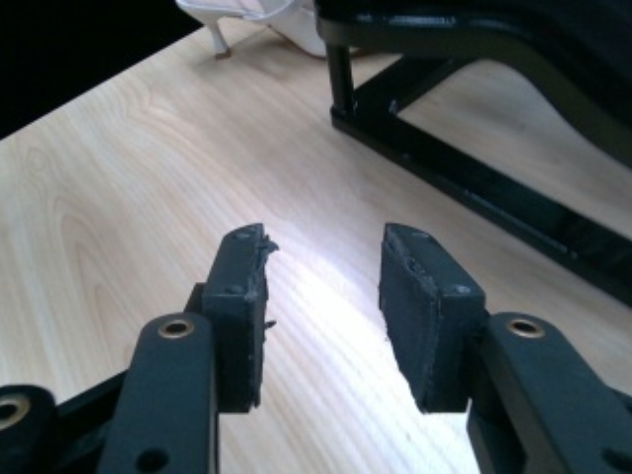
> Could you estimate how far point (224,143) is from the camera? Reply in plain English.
It's 14.1 inches away.
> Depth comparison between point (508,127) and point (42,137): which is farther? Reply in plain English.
Point (42,137) is farther.
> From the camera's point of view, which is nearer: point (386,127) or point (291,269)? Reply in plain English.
Point (291,269).
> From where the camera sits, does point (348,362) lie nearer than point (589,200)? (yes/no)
yes
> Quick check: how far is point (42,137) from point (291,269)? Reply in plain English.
Roughly 12.8 inches in a straight line.
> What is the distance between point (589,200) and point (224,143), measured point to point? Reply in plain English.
Estimated: 10.4 inches.
